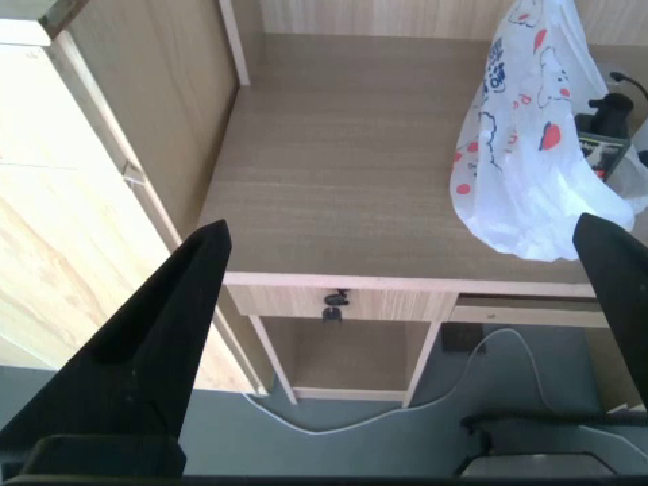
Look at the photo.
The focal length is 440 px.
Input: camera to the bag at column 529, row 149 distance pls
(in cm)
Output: 44.3 cm
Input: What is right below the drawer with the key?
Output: an open wooden compartment
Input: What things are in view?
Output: plastic bag, black bottle, wooden desk, drawer, white cable, gripper fingers
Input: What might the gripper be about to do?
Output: possibly open the desk drawer; it isn't clear
